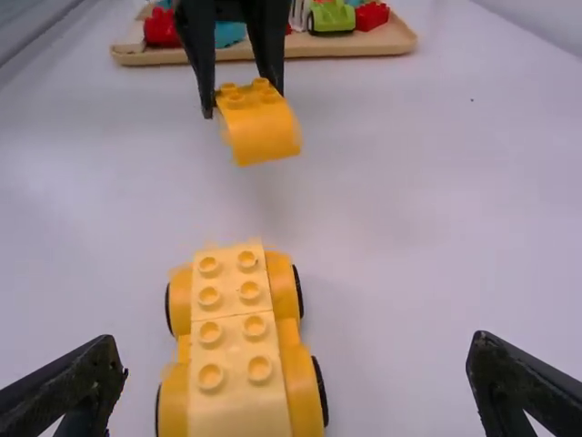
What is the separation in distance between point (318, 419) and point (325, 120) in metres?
0.26

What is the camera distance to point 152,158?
0.937 feet

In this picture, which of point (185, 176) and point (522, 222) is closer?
point (522, 222)

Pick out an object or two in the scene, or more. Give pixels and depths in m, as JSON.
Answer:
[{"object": "held block", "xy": [259, 127], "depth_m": 0.165}, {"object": "car", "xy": [239, 346], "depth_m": 0.128}]

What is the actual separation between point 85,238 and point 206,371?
0.15 m

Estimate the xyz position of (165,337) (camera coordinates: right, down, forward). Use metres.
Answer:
(-0.062, 0.056, 0.174)

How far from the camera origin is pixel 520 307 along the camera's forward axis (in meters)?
0.18

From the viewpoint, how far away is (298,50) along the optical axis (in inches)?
16.81

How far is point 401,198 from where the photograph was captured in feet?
0.80

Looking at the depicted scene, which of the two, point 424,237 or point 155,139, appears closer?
point 424,237

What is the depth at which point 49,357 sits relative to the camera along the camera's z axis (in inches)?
6.57

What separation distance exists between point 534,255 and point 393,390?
0.12m

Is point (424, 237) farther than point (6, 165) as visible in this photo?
No

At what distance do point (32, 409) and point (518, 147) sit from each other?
33.6cm

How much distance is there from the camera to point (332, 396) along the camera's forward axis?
15.2 cm

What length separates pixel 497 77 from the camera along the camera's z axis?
387 mm

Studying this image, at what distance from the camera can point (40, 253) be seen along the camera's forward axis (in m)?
0.21

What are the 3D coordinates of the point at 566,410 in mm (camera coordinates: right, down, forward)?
(48, 32, 61)
